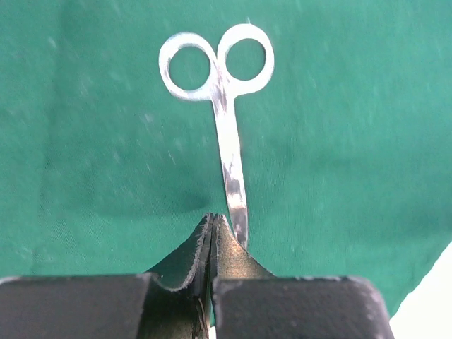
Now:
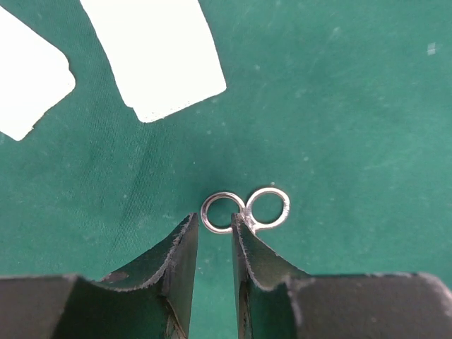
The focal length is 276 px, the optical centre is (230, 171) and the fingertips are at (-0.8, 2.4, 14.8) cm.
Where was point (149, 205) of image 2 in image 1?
[89, 58]
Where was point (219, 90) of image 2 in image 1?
out of view
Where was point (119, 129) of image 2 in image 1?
out of view
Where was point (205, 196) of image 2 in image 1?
[162, 38]
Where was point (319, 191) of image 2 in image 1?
[308, 32]
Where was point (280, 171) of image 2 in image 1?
[256, 3]
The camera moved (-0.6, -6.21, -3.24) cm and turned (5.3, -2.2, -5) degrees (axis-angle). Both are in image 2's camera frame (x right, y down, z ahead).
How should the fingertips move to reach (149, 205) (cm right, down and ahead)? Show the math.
In image 1: (89, 58)
Lens distortion: small
With the camera's turn undone = (89, 58) rotated by (-5.3, 2.2, 5) degrees = (115, 78)
Disparity in y = 78 - 205 = -127 px
Pixels from centre = 78 - 171 = -93 px
Depth = (focal length × move down - pixels from centre × move ahead) / disparity = (276 × (-6.21) - (-93) × (-3.24)) / (-127) = (-1713.96 - 301.32) / (-127) = -2015.28 / (-127) = 15.9 cm
Right of the camera = (x - centre x) × depth / focal length = (149 - 230) × 15.9 / 276 = -4.7 cm
Down from the camera = (y - centre y) × depth / focal length = (205 - 171) × 15.9 / 276 = 2.0 cm
Offset = (right, down, depth) - fingertips = (-4.7, 2.0, 15.9) - (-0.8, 2.4, 14.8) = (-3.9, -0.4, 1.1) cm
Would closing now pinch that exact spot? maybe
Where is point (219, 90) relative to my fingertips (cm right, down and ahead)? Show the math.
In image 1: out of view, so can't triangulate
Depth by eye ≈ 13.7 cm
Right of the camera = (x - centre x) × depth / focal length = (219 - 230) × 13.7 / 276 = -0.5 cm
Down from the camera = (y - centre y) × depth / focal length = (90 - 171) × 13.7 / 276 = -4.0 cm
Offset = (right, down, depth) - fingertips = (-0.5, -4.0, 13.7) - (-0.8, 2.4, 14.8) = (0.3, -6.4, -1.1) cm
Would closing now pinch that exact spot? no
